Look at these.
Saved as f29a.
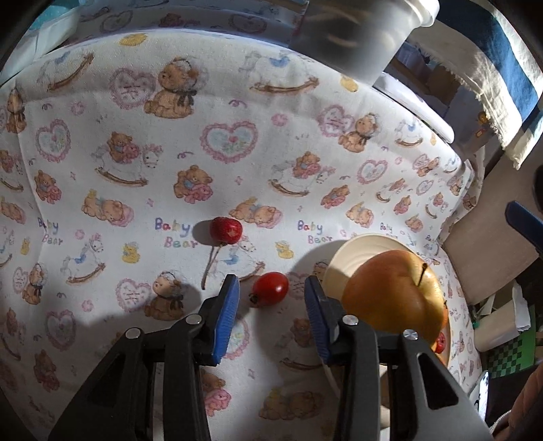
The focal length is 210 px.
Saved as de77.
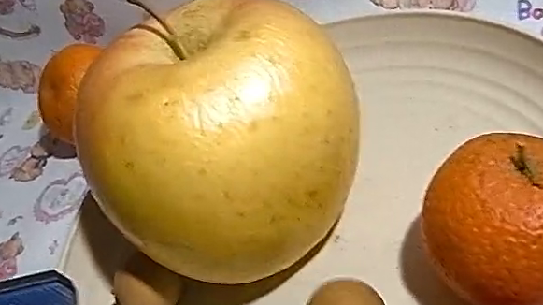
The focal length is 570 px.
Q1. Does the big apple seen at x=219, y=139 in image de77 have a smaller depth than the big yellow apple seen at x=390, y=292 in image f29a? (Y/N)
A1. N

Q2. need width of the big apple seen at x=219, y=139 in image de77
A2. 7.9 cm

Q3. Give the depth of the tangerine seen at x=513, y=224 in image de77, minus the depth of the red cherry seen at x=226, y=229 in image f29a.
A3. -2.3 cm

